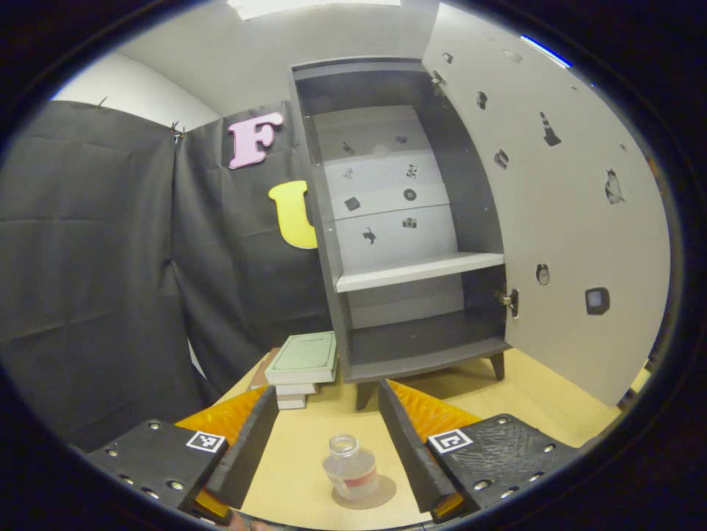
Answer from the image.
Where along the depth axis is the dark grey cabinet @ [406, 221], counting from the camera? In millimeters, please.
I'd estimate 723 millimeters.

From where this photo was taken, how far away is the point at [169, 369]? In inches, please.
The point at [169, 369] sits about 25.9 inches away.

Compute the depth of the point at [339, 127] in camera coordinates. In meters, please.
0.707 meters.

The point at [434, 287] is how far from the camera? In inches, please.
Roughly 28.4 inches.

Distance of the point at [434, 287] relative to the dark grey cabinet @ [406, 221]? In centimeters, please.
About 25.1 centimeters.

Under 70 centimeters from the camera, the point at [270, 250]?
nope

